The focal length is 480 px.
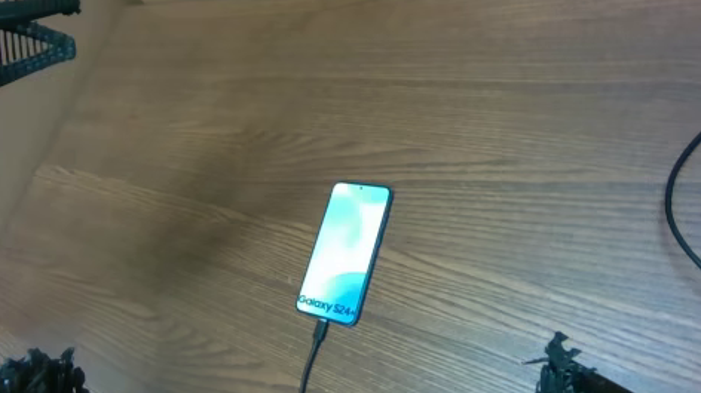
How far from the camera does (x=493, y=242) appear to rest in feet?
1.588

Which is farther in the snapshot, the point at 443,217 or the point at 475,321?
the point at 443,217

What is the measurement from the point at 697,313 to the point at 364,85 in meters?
0.421

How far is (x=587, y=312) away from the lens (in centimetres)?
42.9

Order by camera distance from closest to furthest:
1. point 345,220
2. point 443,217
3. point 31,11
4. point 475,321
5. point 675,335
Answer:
1. point 31,11
2. point 675,335
3. point 475,321
4. point 443,217
5. point 345,220

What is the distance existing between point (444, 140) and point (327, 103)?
0.580 feet

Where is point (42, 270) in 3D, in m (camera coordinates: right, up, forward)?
(-0.509, -0.123, 0.749)

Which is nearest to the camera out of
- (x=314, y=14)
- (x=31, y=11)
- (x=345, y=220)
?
(x=31, y=11)

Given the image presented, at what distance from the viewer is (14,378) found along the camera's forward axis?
7.3 centimetres

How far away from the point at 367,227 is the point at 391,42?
0.266 metres

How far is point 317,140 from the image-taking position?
62.9cm

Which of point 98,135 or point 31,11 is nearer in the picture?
point 31,11

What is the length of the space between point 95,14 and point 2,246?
0.501 metres

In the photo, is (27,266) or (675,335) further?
(27,266)

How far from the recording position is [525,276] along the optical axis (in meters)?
0.460

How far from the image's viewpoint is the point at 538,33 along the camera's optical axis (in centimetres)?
56.5

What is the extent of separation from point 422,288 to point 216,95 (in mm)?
461

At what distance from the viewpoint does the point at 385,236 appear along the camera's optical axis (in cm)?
53.3

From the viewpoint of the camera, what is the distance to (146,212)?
70.4 cm

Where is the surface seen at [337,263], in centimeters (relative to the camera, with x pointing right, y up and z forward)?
(-1.5, -7.4, 53.5)

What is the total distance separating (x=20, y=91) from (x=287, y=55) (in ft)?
1.727

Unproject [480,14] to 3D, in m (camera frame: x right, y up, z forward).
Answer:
(0.158, 0.225, 0.610)

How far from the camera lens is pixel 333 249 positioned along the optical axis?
54.4 centimetres
